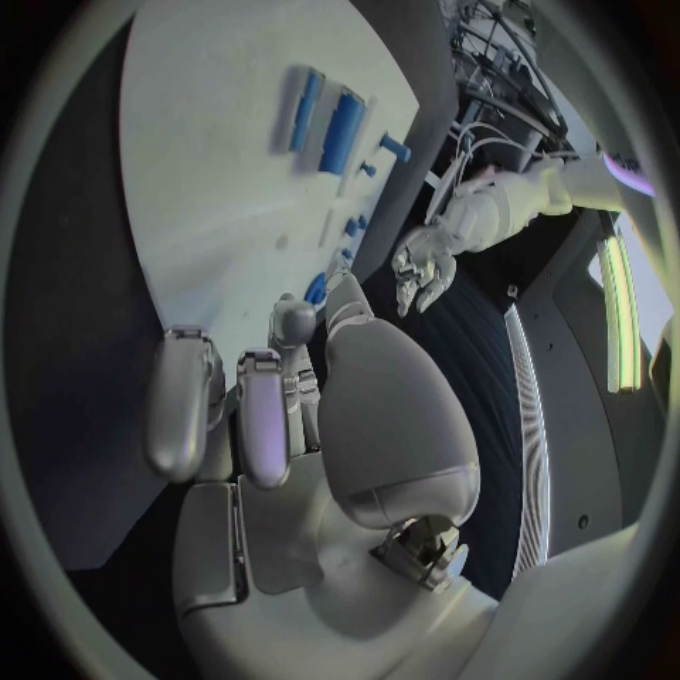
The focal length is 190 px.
How far is the point at (240, 296) beyond the blocks @ (340, 131) as seen from the camera?
=> Seen from the camera, the point at (240, 296) lies further off than the blocks @ (340, 131) by about 0.068 m.
In three-dimensional space, how far apart are the blocks @ (340, 131) and the point at (233, 230)?
=> The distance of the blocks @ (340, 131) from the point at (233, 230) is about 0.110 m.
What's the distance from my viewpoint to the point at (316, 291)?
=> Measured from the camera, the point at (316, 291) is 0.332 m away.
The point at (233, 230) or the point at (184, 262): which one is farther away from the camera?
=> Comparing the point at (184, 262) and the point at (233, 230), the more distant object is the point at (233, 230).
Which object has the greater depth, the point at (315, 257) or the point at (254, 167)?
=> Comparing the point at (254, 167) and the point at (315, 257), the more distant object is the point at (315, 257).
What distance separates the point at (231, 323) from the camera?
=> Measured from the camera, the point at (231, 323) is 0.201 m away.
